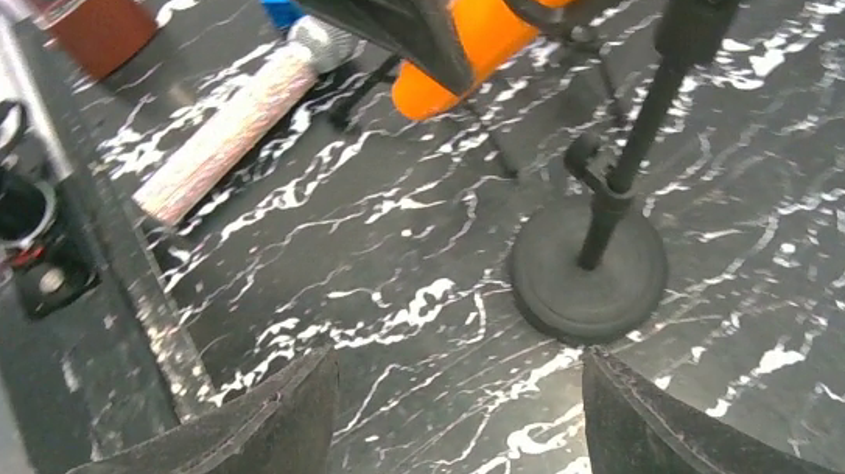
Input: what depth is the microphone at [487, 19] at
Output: 21.2cm
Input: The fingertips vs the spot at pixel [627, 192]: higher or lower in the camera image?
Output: lower
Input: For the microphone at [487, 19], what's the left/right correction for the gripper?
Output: right: 0.9cm
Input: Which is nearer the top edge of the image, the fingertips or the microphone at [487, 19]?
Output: the microphone at [487, 19]
